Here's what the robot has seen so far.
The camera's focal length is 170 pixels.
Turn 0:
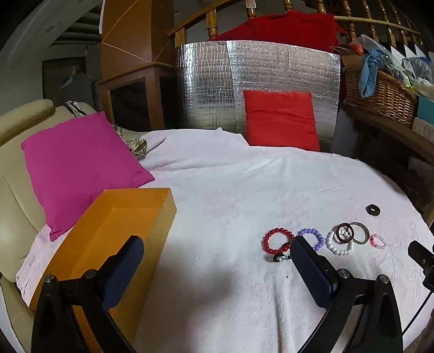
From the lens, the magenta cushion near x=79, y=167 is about 37 centimetres away.
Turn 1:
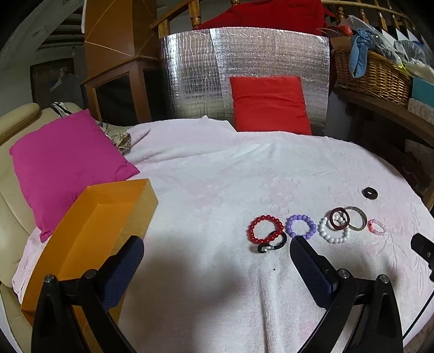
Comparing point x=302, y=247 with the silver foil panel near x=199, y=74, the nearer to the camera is point x=302, y=247.
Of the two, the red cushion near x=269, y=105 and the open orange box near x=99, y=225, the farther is the red cushion.
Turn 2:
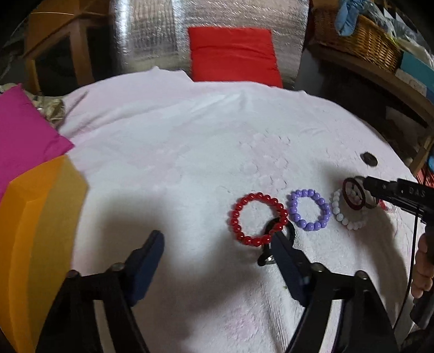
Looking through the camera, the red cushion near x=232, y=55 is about 60 centimetres away.
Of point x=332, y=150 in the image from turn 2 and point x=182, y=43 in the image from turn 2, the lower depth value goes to point x=332, y=150 in the image from turn 2.
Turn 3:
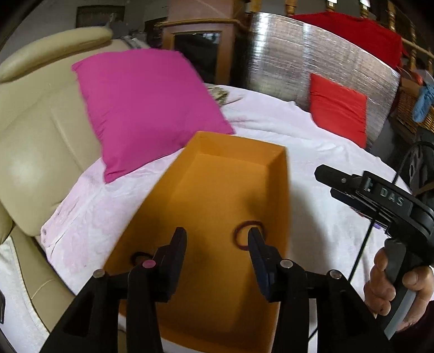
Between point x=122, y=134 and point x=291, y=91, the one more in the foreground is point x=122, y=134.
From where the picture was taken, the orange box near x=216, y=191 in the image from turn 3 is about 32 centimetres away.
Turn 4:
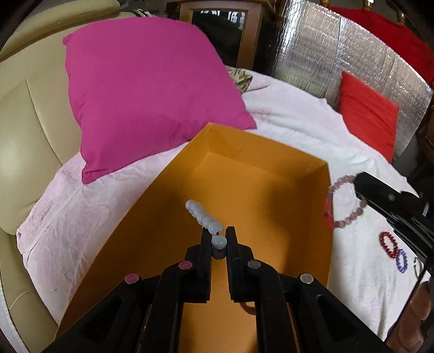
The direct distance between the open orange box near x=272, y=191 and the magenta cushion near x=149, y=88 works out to 26 centimetres.
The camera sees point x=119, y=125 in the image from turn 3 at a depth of 30 centimetres.
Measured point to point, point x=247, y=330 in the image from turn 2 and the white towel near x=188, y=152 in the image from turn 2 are 23 centimetres apart.
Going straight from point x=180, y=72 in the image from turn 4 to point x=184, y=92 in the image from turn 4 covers 4 centimetres.
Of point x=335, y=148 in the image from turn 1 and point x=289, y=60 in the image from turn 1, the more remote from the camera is point x=289, y=60 in the image from turn 1.
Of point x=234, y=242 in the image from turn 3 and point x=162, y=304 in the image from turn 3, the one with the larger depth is point x=234, y=242 in the image from turn 3.
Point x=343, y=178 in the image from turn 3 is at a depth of 13 centimetres.
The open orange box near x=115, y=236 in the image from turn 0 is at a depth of 31 centimetres.
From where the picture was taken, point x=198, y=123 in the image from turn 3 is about 42 centimetres away.
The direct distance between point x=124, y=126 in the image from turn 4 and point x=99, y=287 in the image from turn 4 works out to 22 centimetres.
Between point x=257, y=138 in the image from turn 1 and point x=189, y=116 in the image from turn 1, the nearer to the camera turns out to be point x=257, y=138 in the image from turn 1.
